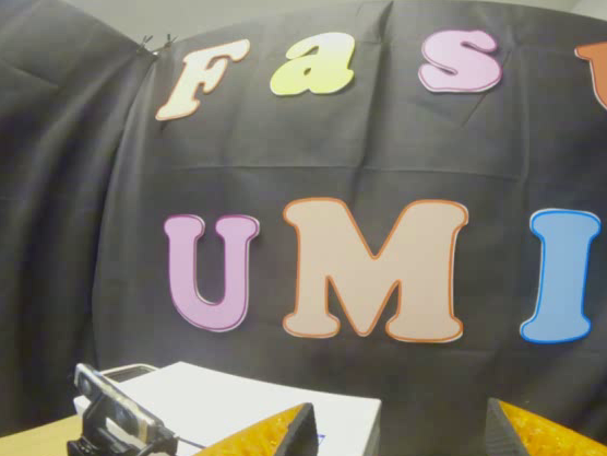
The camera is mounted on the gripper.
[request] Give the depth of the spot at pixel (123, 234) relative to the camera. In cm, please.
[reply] 93.3 centimetres.
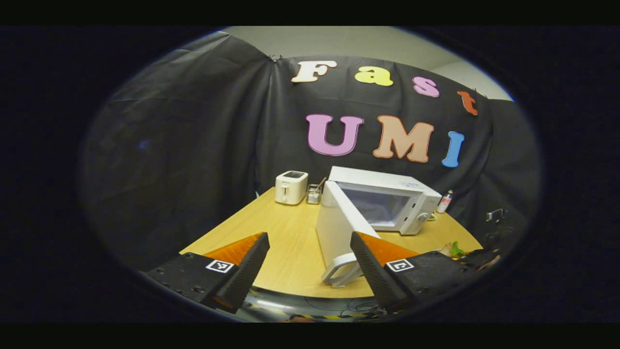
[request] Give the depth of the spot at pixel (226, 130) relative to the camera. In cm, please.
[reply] 69.0 centimetres.
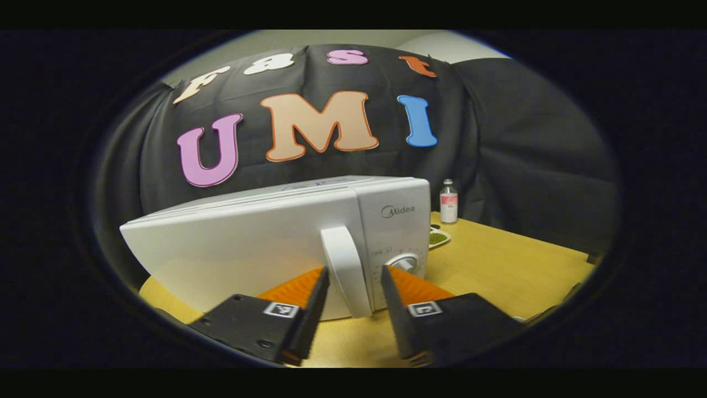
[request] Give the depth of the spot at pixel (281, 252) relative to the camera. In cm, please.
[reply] 13.9 centimetres.
